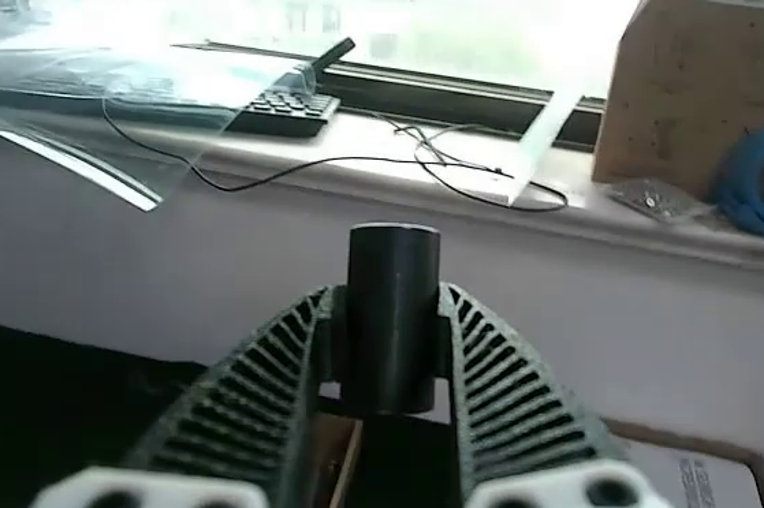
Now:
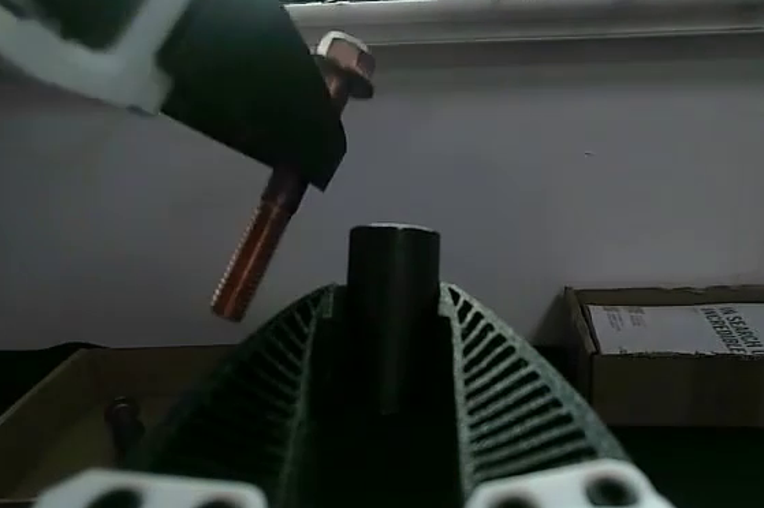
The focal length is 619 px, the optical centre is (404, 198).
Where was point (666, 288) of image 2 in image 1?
[655, 430]
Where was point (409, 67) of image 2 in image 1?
[481, 226]
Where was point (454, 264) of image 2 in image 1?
hidden
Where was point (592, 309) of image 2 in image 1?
hidden
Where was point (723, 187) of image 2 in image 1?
[716, 367]
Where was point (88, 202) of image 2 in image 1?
[217, 268]
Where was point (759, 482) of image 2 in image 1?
out of view
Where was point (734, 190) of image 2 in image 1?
[725, 371]
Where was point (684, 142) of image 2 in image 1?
[691, 328]
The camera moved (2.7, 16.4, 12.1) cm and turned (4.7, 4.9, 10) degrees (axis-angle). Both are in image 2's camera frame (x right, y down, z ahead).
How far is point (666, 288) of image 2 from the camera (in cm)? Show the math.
Same point in image 1: (655, 430)
Lens distortion: small
Corrected for the turn = (655, 430) rotated by (-4.7, -4.9, -10) degrees = (643, 437)
Disparity in y = 437 - 288 = 149 px
Pixels from centre = 437 - 198 = 239 px
Depth = (focal length · move down - pixels from centre · move ahead) / disparity = (619 · 16.4 - 239 · 12.1) / 149 = (10151.6 - 2891.9) / 149 = 7259.7 / 149 = 48.7 cm
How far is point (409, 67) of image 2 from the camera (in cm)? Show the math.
Same point in image 1: (481, 226)
Lens distortion: small
Corrected for the turn = (481, 226) rotated by (-4.7, -4.9, -10) degrees = (436, 267)
Disparity in y = 267 - 67 = 200 px
Pixels from centre = 267 - 198 = 69 px
Depth = (focal length · move down - pixels from centre · move ahead) / disparity = (619 · 16.4 - 69 · 12.1) / 200 = (10151.6 - 834.9) / 200 = 9316.7 / 200 = 46.6 cm
